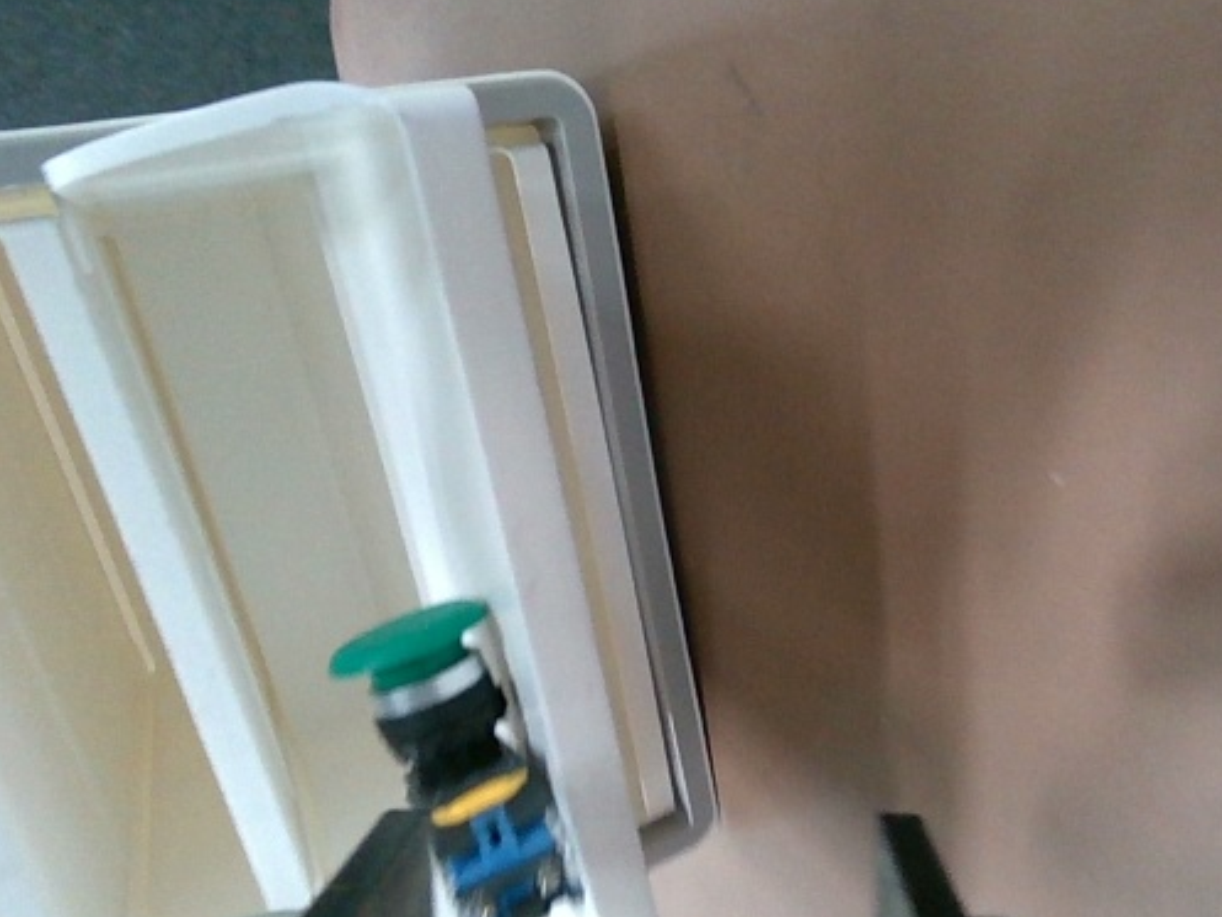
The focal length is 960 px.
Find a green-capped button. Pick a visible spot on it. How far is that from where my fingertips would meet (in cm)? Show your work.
Where the fingertips would meet: pixel (651, 882), depth: about 16.4 cm
Green-capped button: pixel (416, 645), depth: about 22.1 cm
Ahead = object depth - fingertip depth = 22.1 - 16.4 = 5.7 cm
Right of the fingertips: about -5.8 cm
Down from the fingertips: about -3.4 cm
Total distance = sqrt(ahead^2 + right^2 + down^2) = sqrt(5.7^2 + (-5.8)^2 + (-3.4)^2) = 8.8 cm
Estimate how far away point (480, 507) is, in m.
0.214
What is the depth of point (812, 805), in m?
0.306
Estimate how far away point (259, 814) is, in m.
0.306
